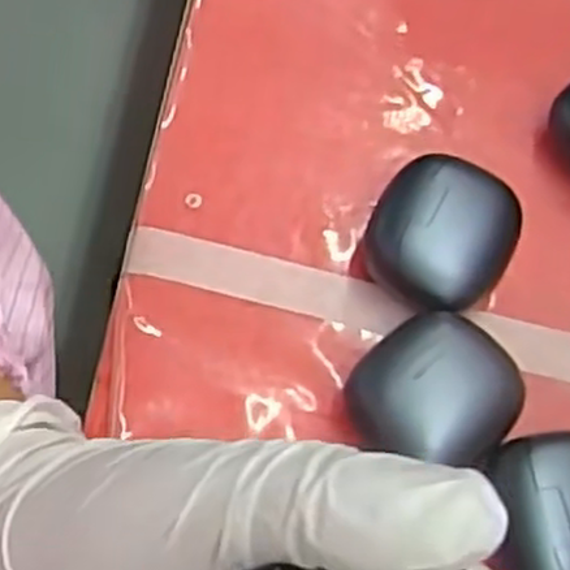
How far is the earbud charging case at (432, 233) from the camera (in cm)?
33.9
